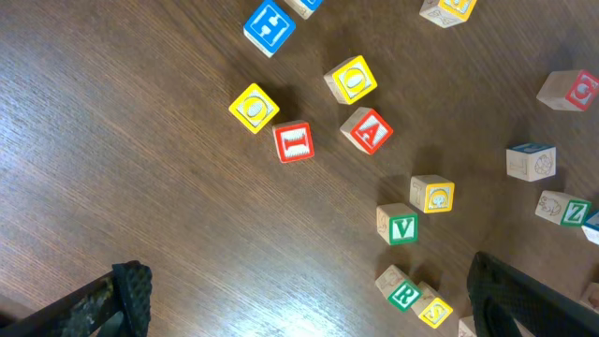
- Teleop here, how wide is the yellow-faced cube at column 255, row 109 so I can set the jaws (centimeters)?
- Around 3.1cm.
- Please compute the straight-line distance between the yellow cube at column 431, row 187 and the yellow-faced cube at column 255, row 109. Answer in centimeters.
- Around 18.3cm.
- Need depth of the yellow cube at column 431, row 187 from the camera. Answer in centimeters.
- Around 29.3cm.
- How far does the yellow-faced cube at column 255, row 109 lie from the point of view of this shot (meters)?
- Around 0.248m.
